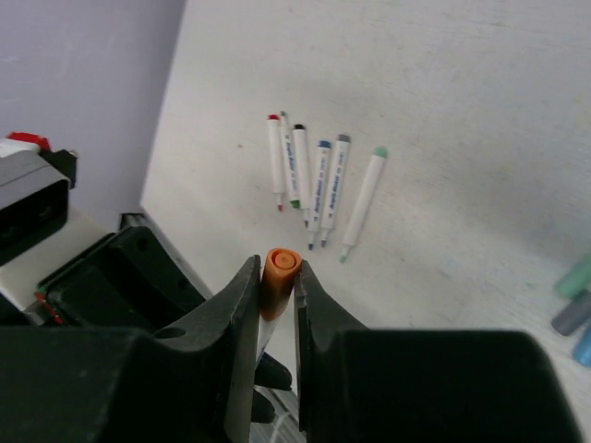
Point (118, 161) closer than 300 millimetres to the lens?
no
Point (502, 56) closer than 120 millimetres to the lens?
no
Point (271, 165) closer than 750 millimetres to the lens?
yes
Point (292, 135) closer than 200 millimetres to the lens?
no
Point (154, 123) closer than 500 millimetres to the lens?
no
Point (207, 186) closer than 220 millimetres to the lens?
no
